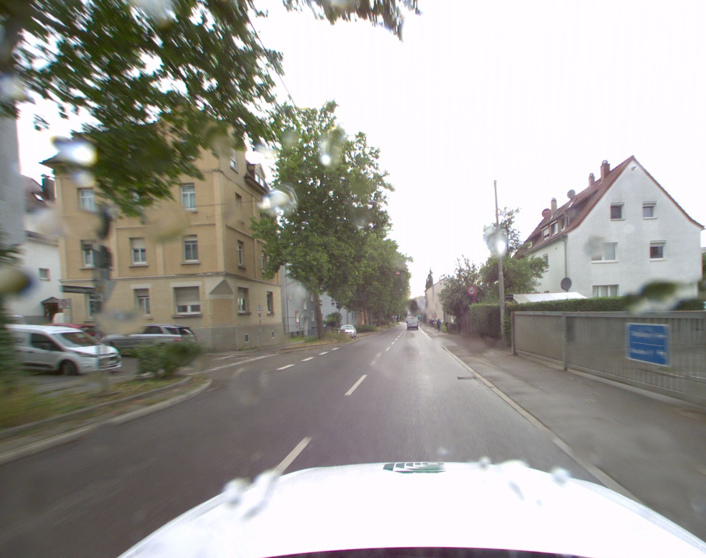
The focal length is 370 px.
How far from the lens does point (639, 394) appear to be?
5925mm

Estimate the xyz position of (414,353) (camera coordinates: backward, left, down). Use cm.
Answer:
(-1734, -301, 355)

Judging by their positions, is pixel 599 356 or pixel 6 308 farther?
pixel 599 356

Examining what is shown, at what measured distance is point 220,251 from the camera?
996 inches

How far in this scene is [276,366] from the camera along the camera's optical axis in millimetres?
14642

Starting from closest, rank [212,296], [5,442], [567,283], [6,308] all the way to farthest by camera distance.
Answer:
[5,442]
[6,308]
[567,283]
[212,296]

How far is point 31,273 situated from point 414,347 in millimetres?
32408

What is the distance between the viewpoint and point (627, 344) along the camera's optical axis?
653cm

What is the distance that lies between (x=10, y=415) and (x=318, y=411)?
4278mm

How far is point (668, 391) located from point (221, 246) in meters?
24.2

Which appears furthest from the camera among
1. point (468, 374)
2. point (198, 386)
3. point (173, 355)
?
point (173, 355)

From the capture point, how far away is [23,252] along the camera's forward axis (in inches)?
282

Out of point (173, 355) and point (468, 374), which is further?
point (173, 355)

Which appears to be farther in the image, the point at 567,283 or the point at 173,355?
the point at 567,283

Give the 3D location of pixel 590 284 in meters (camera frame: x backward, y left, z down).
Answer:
(-23.17, -16.09, 0.31)

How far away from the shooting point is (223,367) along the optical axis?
1593 cm

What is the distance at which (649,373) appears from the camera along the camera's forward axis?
5900 millimetres

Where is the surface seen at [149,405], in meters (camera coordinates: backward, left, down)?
(-7.21, 3.66, 2.32)

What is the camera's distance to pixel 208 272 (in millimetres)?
25366

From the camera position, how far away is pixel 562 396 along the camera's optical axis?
20.7 ft

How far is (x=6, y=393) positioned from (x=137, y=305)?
881 inches

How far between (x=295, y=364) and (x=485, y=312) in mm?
10629

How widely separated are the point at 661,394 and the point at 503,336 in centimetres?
1249
